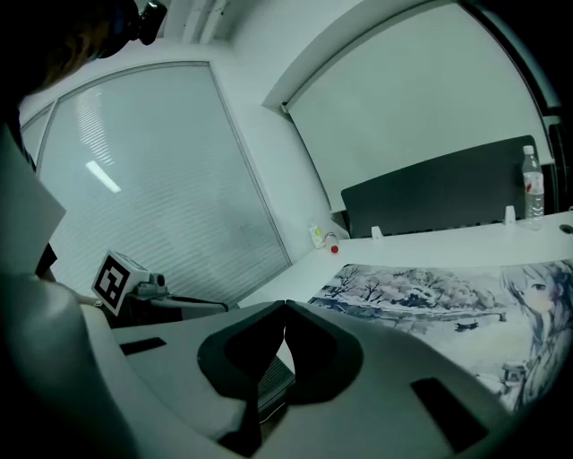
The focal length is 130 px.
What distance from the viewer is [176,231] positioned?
1.483 ft

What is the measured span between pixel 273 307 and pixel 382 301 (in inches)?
11.13

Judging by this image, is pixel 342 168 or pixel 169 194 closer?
pixel 169 194

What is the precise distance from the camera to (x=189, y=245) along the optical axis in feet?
1.559

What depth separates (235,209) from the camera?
23.45 inches

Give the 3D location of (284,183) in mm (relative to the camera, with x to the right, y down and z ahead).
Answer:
(-9, -276, 726)

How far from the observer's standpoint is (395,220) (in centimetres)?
44.4

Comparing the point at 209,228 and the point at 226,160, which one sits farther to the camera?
the point at 226,160

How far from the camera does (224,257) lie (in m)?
0.547

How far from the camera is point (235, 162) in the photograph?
2.021ft

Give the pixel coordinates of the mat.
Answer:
(430,296)

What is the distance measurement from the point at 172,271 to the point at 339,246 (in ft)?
2.464

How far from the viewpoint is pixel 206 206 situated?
0.527 meters

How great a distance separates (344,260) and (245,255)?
42.4 centimetres

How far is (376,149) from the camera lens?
51.2cm

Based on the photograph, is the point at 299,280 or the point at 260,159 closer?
the point at 299,280

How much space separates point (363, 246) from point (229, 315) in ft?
1.898

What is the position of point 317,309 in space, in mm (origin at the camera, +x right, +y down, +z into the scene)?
(23, 55, 88)
